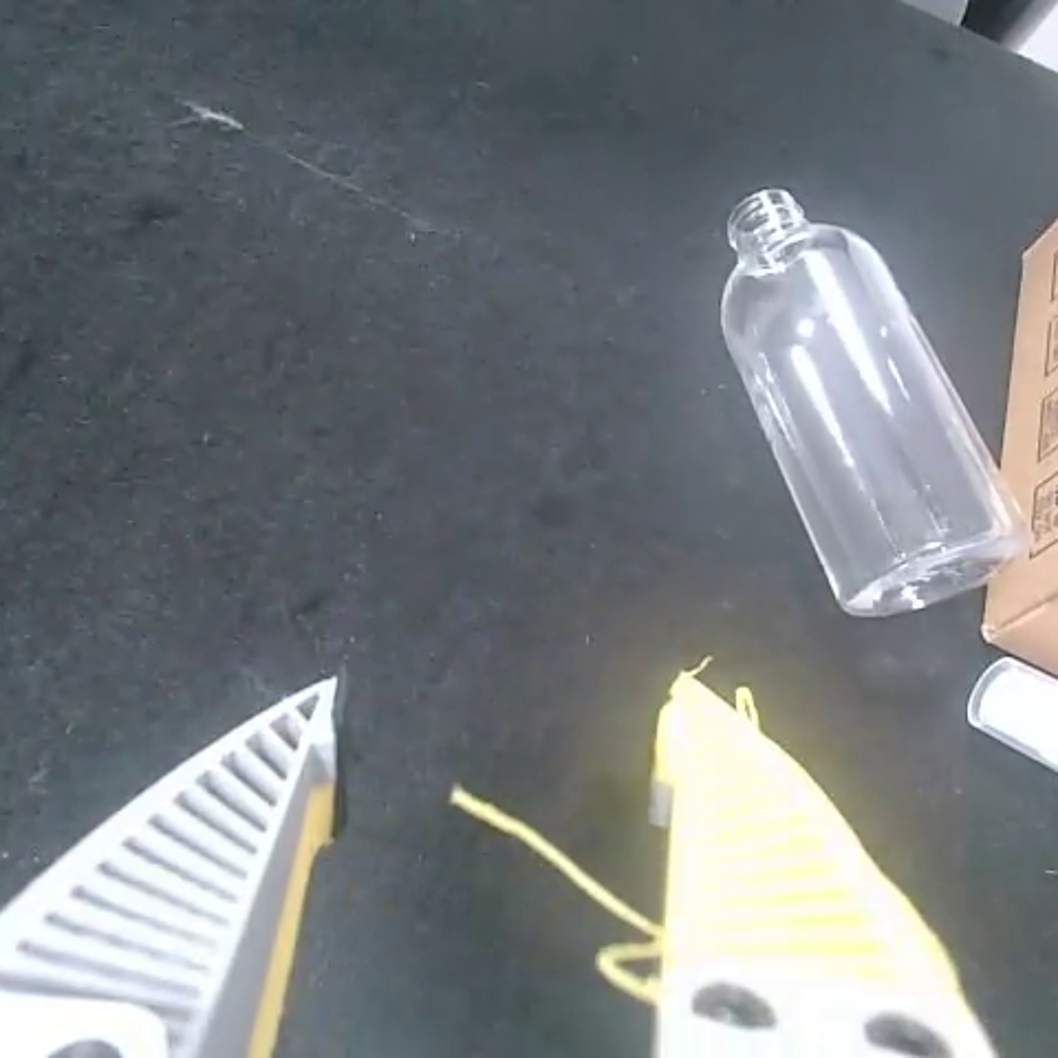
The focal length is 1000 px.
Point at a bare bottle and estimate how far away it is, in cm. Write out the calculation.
Pixel: (869, 428)
Opposite edges: (763, 189), (945, 598)
Size in pixels = sqrt((945 - 763)**2 + (598 - 189)**2) = 448 px
True size ~ 10.7 cm
Depth = focal length * true size / size in pixels = 1000 * 10.7 / 448 = 23.9 cm
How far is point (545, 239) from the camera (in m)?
0.276
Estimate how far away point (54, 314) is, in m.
0.234
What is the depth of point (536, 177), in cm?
28.7
